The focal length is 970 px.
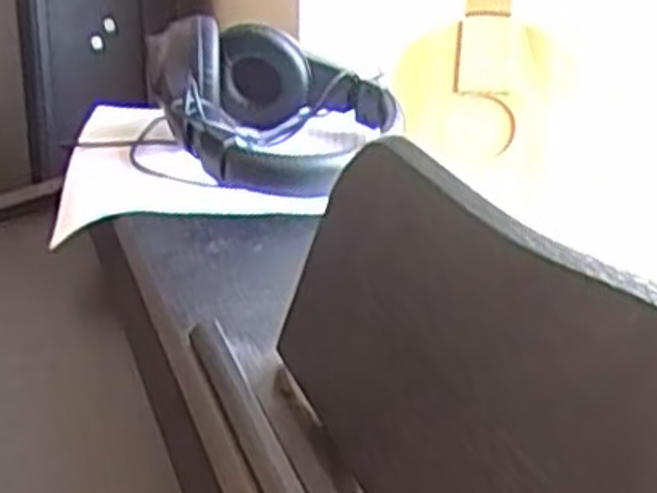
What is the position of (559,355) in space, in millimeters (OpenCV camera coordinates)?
(70, 33, 295)

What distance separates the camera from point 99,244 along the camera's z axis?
2.165ft

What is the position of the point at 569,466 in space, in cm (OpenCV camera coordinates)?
(7.0, 6.4, 28.2)

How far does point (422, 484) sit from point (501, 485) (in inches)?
1.73

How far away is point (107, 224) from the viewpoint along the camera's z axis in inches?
25.50

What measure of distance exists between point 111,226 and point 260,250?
12.6 centimetres

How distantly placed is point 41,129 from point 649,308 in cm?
127.3

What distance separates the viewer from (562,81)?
0.745m

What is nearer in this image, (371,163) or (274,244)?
(371,163)

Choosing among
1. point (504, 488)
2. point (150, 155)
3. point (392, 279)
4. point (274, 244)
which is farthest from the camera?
point (150, 155)

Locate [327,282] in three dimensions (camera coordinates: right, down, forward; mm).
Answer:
(0, 17, 443)

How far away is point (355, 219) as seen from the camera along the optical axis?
425mm

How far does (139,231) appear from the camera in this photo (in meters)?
0.631

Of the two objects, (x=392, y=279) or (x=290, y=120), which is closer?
(x=392, y=279)

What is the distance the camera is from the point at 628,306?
274mm

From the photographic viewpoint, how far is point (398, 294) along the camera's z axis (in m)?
0.391

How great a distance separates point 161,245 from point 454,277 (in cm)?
29.0

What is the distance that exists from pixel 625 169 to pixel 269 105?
12.19 inches

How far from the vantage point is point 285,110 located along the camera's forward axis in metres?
0.784

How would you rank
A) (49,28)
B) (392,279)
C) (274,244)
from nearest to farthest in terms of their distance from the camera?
(392,279), (274,244), (49,28)

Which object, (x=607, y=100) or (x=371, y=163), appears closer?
(x=371, y=163)

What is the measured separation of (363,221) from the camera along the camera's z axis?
41.8 centimetres

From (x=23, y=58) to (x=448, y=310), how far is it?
104.4cm
